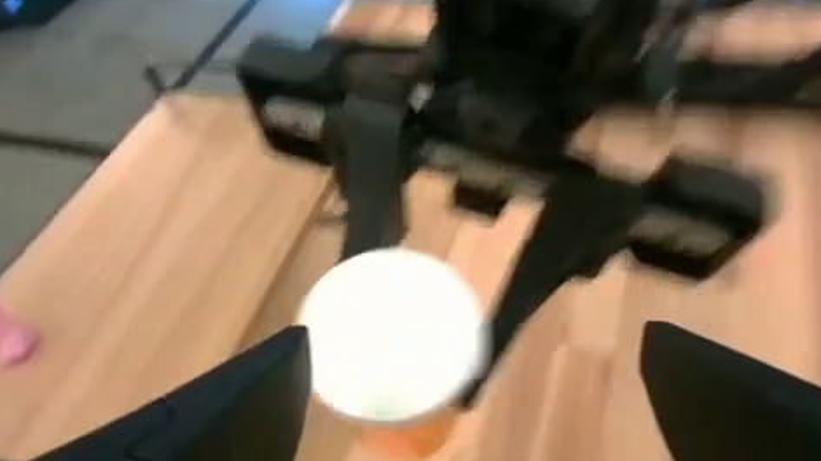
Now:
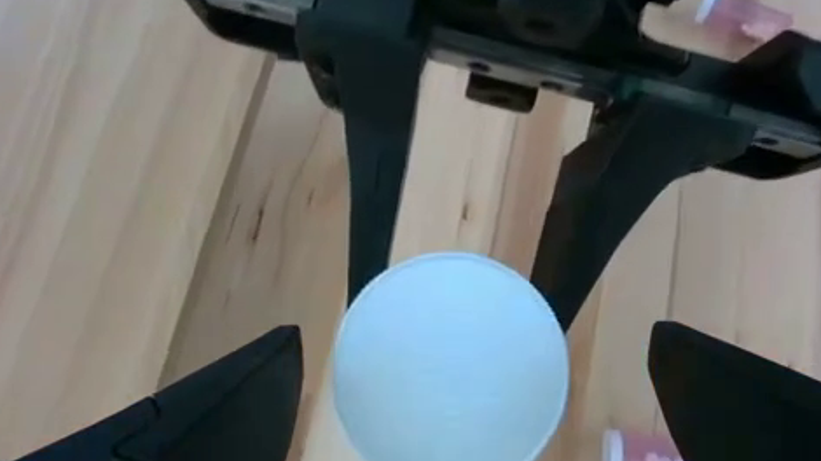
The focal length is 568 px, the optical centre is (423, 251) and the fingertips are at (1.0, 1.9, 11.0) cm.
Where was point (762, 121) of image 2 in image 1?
[651, 209]
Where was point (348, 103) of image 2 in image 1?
[353, 181]
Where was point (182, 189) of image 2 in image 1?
[232, 295]
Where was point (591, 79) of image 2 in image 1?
[535, 177]
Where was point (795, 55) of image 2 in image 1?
[681, 166]
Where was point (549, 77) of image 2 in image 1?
[504, 173]
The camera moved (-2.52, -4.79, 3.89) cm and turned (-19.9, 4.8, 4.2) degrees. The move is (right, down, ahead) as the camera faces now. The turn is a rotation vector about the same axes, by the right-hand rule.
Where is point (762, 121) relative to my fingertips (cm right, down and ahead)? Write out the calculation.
Match in image 1: (651, 209)
Lens distortion: small
With the camera's turn undone = (651, 209) rotated by (19.9, -4.8, -4.2) degrees = (605, -15)
Parallax in x = 605 - 762 = -157 px
Pixels from centre = 605 - 423 = 182 px
Depth = (focal length × move right - pixels from centre × move ahead) / parallax = (568 × (-2.52) - 182 × 3.89) / (-157) = (-1431.36 - 707.98) / (-157) = -2139.34 / (-157) = 13.6 cm
Right of the camera = (x - centre x) × depth / focal length = (762 - 423) × 13.6 / 568 = 8.1 cm
Down from the camera = (y - centre y) × depth / focal length = (121 - 251) × 13.6 / 568 = -3.1 cm
Offset = (right, down, depth) - fingertips = (8.1, -3.1, 13.6) - (1.0, 1.9, 11.0) = (7.1, -5.0, 2.6) cm
Between the fingers? no
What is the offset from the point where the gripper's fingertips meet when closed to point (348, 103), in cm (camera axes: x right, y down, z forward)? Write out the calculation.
Match in image 1: (353, 181)
Lens distortion: small
With the camera's turn undone = (353, 181) rotated by (19.9, -4.8, -4.2) degrees = (279, -32)
Parallax in y = -32 - 103 = -135 px
Pixels from centre = -32 - 251 = -283 px
Depth = (focal length × move down - pixels from centre × move ahead) / parallax = (568 × (-4.79) - (-283) × 3.89) / (-135) = (-2720.72 - (-1100.87)) / (-135) = -1619.85 / (-135) = 12.0 cm
Right of the camera = (x - centre x) × depth / focal length = (348 - 423) × 12.0 / 568 = -1.6 cm
Down from the camera = (y - centre y) × depth / focal length = (103 - 251) × 12.0 / 568 = -3.1 cm
Offset = (right, down, depth) - fingertips = (-1.6, -3.1, 12.0) - (1.0, 1.9, 11.0) = (-2.6, -5.0, 1.0) cm
Between the fingers? no
